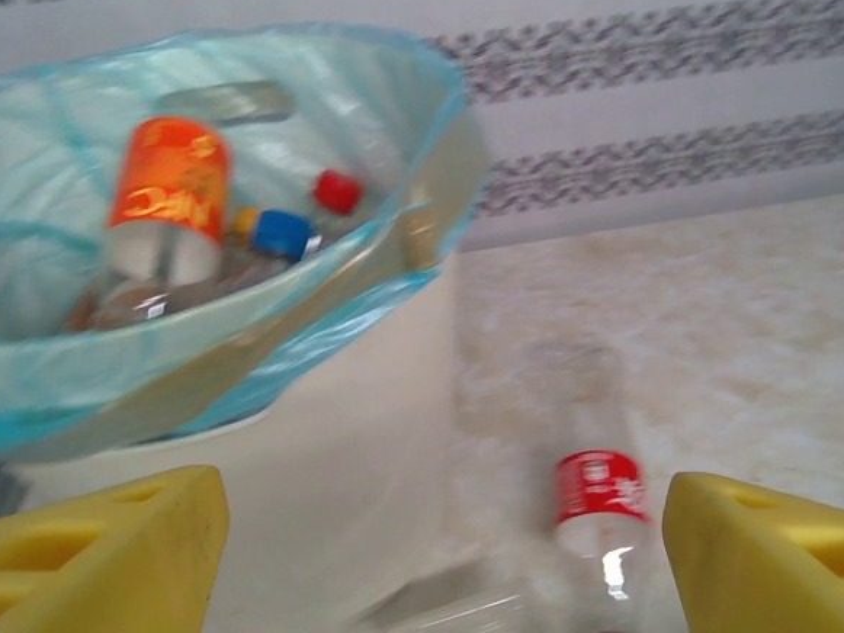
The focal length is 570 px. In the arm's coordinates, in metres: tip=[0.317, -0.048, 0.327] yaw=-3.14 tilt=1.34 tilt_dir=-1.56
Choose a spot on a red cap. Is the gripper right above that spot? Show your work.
Red cap: pixel (339, 190)
Going straight down, the gripper lands: below the picture
Error right in the picture: about -0.074 m
Error up in the picture: about 0.275 m
Picture right, in the arm's axes = (cos(yaw), sin(yaw)) = (cos(-3.14), sin(-3.14)) = (-1.000, -0.002)
Picture up, in the arm's axes = (-sin(yaw), cos(yaw)) = (0.002, -1.000)
Move = error right * picture right + error up * picture up = -0.074 * (-1.000, -0.002) + 0.275 * (0.002, -1.000) = (0.075, -0.275) m
New position = tip + move = (0.317, -0.048) + (0.075, -0.275) = (0.392, -0.323) m
Distance to move = sqrt(0.075^2 + (-0.275)^2) = 0.285 m
Lined up (within 0.02 m)? 0.285 >= 0.02, so no
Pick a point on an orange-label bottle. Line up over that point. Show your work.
Orange-label bottle: pixel (177, 160)
Going straight down, the gripper lands: below the picture
Error right in the picture: about -0.147 m
Error up in the picture: about 0.227 m
Picture right, in the arm's axes = (cos(yaw), sin(yaw)) = (cos(-3.14), sin(-3.14)) = (-1.000, -0.002)
Picture up, in the arm's axes = (-sin(yaw), cos(yaw)) = (0.002, -1.000)
Move = error right * picture right + error up * picture up = -0.147 * (-1.000, -0.002) + 0.227 * (0.002, -1.000) = (0.147, -0.227) m
New position = tip + move = (0.317, -0.048) + (0.147, -0.227) = (0.464, -0.275) m
Distance to move = sqrt(0.147^2 + (-0.227)^2) = 0.270 m
Lined up before the move (within 0.02 m)? 0.270 >= 0.02, so no
